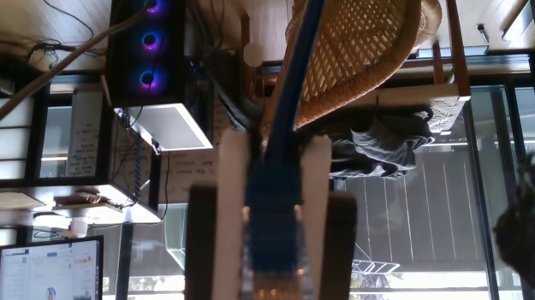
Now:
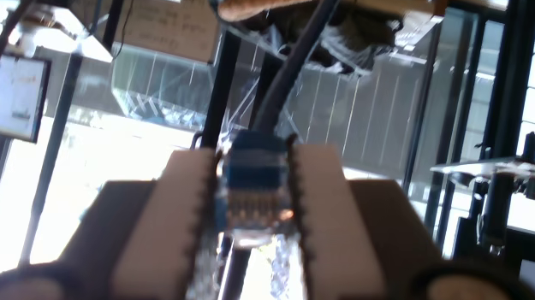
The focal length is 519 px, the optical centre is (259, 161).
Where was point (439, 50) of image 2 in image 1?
[476, 128]
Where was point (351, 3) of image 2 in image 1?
[374, 106]
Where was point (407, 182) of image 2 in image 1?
[492, 272]
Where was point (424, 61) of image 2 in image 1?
[465, 142]
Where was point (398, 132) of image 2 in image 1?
[463, 219]
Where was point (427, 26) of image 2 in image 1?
[457, 108]
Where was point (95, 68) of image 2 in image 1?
[147, 233]
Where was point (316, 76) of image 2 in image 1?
[360, 183]
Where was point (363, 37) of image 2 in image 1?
[395, 134]
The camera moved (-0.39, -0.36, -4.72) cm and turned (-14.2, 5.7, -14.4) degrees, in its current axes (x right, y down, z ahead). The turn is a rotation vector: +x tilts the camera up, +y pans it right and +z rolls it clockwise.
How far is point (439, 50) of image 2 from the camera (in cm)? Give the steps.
In image 1: (476, 128)
Lens distortion: small
Without the rotation = (476, 128) rotated by (14.2, -5.7, 14.4) degrees = (442, 49)
Shift in x = 442 - 439 = 3 px, too small to triangulate
Depth ≈ 275.1 cm
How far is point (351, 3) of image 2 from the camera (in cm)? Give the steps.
In image 1: (374, 106)
Lens distortion: small
Without the rotation = (374, 106) rotated by (14.2, -5.7, 14.4) degrees = (352, -1)
Shift in y = -1 - 3 = -4 px, too small to triangulate
Depth ≈ 190.5 cm
